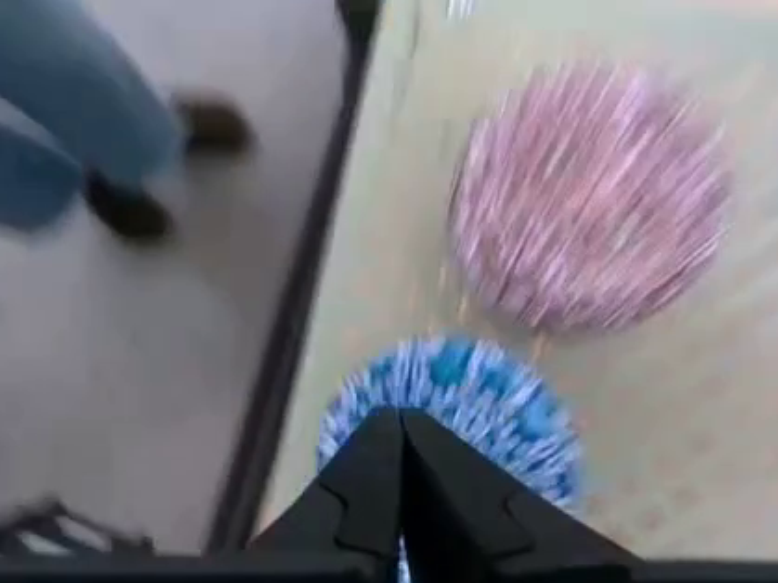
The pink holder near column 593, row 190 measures 6.2 centimeters across.
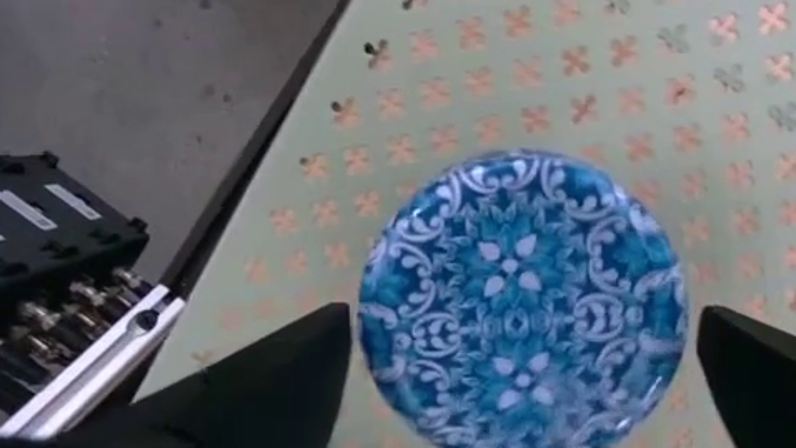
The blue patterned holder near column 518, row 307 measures 5.7 centimeters across.
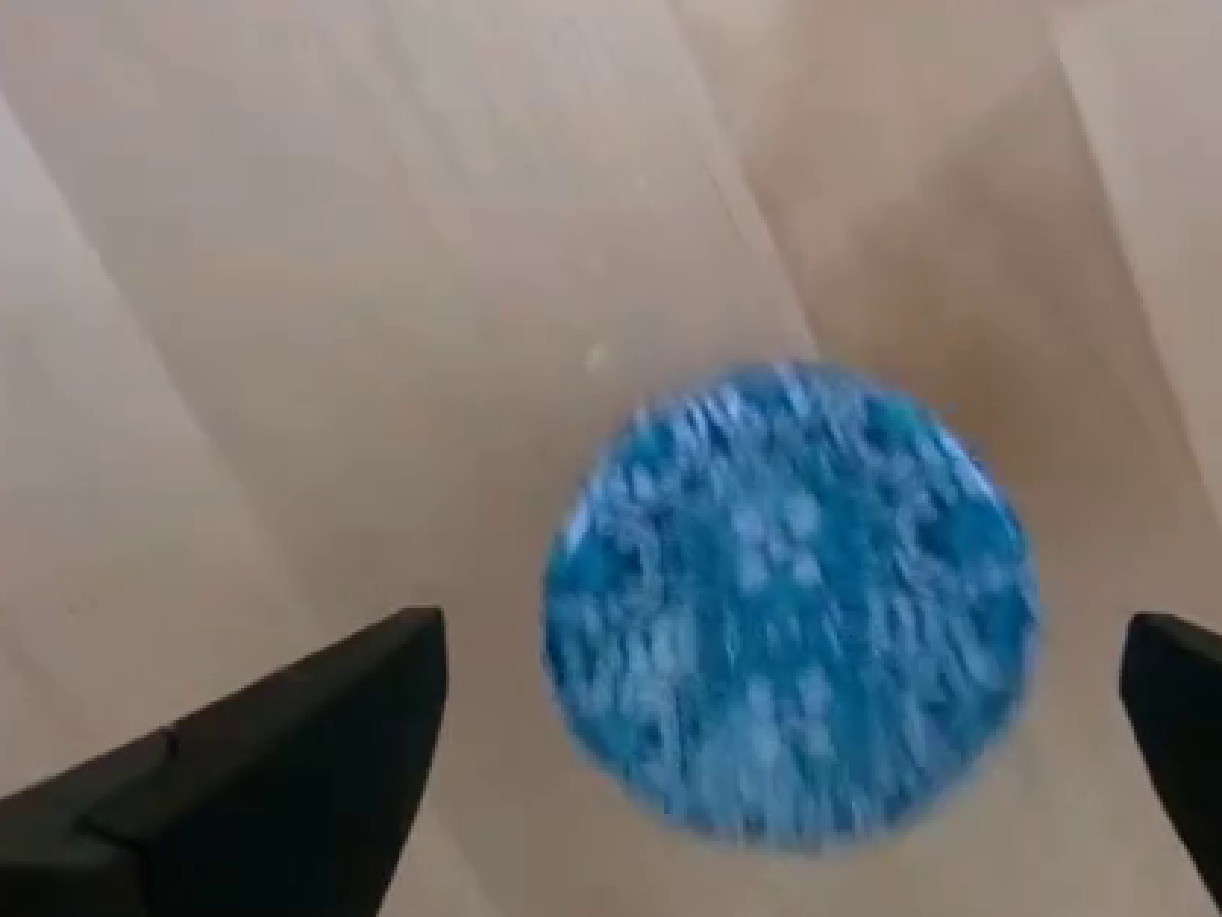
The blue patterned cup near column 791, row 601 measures 6.1 centimeters across.
